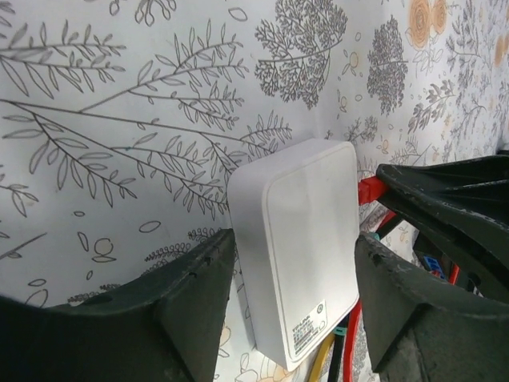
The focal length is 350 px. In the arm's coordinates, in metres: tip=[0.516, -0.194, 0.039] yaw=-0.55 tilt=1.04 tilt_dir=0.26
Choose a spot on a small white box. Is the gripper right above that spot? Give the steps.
Small white box: at (293, 190)
Spot straight below the gripper: (291, 236)
Offset right in the image ≈ 0.000 m
Offset up in the image ≈ 0.020 m
Image right, in the arm's axes = (cos(yaw), sin(yaw)) = (cos(-0.55), sin(-0.55)) = (0.853, -0.523)
Image up, in the arm's axes = (-sin(yaw), cos(yaw)) = (0.523, 0.853)
Move = offset right × image right + offset up × image up = 0.000 × (0.853, -0.523) + 0.020 × (0.523, 0.853) = (0.010, 0.017) m
New position = tip + move = (0.516, -0.194) + (0.010, 0.017) = (0.526, -0.177) m
Distance to move = √(0.010² + 0.017²) = 0.01972 m
Lined up (within 0.02 m)? 0.01972 < 0.02, so yes
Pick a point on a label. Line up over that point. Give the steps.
Label: at (310, 327)
Spot straight below the gripper: (291, 236)
Offset right in the image ≈ 0.016 m
Offset up in the image ≈ -0.053 m
Image right, in the arm's axes = (cos(yaw), sin(yaw)) = (cos(-0.55), sin(-0.55)) = (0.853, -0.523)
Image up, in the arm's axes = (-sin(yaw), cos(yaw)) = (0.523, 0.853)
Move = offset right × image right + offset up × image up = 0.016 × (0.853, -0.523) + (-0.053) × (0.523, 0.853) = (-0.014, -0.054) m
New position = tip + move = (0.516, -0.194) + (-0.014, -0.054) = (0.502, -0.248) m
Distance to move = √((-0.014)² + (-0.054)²) = 0.056 m
Lined up already (within 0.02 m)? 0.056 ≥ 0.02, so no
